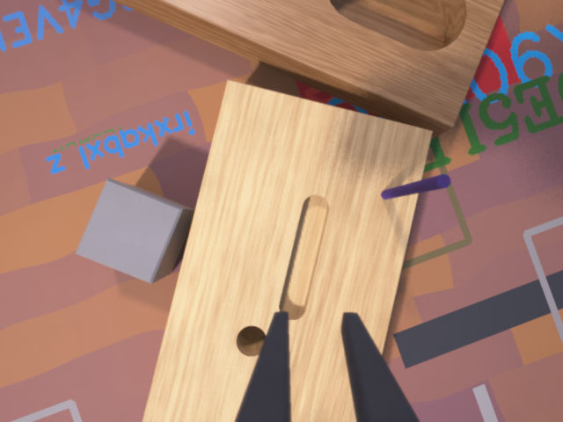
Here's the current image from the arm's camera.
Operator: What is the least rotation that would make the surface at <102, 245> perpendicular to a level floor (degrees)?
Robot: 90
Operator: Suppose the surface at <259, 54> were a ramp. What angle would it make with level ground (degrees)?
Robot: 90
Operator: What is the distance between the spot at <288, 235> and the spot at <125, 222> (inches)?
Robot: 3
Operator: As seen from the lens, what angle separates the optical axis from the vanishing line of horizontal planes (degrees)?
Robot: 87
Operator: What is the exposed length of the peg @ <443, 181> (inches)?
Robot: 2
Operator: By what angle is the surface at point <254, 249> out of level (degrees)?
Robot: 0
